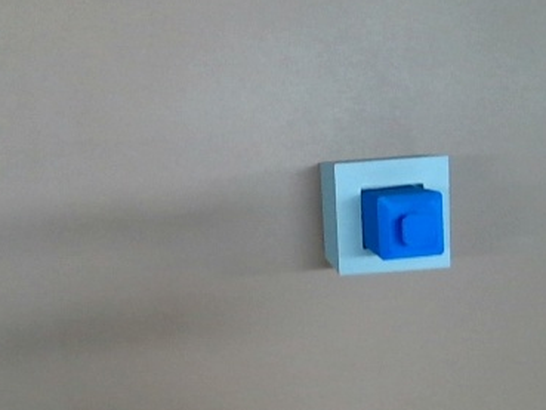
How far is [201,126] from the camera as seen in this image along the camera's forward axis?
1.730 ft

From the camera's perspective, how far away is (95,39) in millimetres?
514

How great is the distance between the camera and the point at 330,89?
1.746 ft

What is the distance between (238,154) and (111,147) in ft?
0.387

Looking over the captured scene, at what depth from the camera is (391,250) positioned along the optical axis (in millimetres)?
410

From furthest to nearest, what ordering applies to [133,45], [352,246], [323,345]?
[323,345], [133,45], [352,246]

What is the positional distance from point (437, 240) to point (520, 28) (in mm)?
247

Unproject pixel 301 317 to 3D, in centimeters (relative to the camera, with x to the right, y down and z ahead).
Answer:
(2.6, 10.9, 55.0)

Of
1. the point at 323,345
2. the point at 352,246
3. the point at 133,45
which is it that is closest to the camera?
the point at 352,246

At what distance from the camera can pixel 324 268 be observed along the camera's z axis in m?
0.547

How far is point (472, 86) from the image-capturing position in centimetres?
54.0

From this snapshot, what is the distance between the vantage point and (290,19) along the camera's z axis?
1.720 feet

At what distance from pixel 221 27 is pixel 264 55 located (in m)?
0.046

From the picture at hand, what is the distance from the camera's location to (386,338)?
557mm

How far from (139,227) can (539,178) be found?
37.7cm

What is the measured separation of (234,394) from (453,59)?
0.376m

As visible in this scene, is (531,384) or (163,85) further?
(531,384)

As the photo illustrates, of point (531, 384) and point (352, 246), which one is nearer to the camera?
point (352, 246)

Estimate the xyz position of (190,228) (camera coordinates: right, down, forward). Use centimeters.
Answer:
(-7.9, 2.3, 53.5)

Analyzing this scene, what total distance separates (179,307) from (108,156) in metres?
0.158

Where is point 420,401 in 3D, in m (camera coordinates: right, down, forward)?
(0.146, 0.196, 0.565)

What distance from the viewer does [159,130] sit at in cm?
52.5

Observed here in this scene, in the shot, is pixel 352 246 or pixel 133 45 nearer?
pixel 352 246
